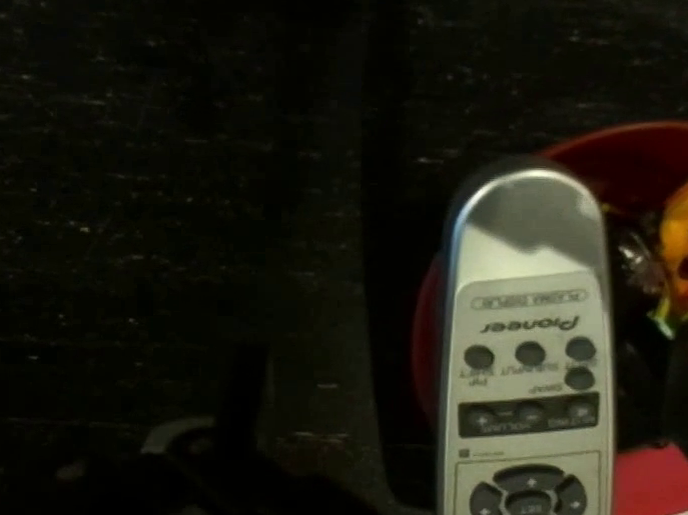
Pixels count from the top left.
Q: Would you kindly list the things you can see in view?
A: I can see a remote control, a red bowl with some colourful items in it, and a dark surface.
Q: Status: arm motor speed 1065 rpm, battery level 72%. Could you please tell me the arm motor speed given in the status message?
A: The arm motor speed is 1065 rpm.
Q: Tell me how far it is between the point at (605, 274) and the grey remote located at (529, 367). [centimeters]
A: 2.8 centimetres or so.
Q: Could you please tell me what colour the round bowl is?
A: The bowl is red.
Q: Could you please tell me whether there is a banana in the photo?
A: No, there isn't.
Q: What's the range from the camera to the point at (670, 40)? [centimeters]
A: Its depth is about 21.8 centimetres.
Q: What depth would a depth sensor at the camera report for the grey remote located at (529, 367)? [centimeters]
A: 17.8 centimetres, roughly.
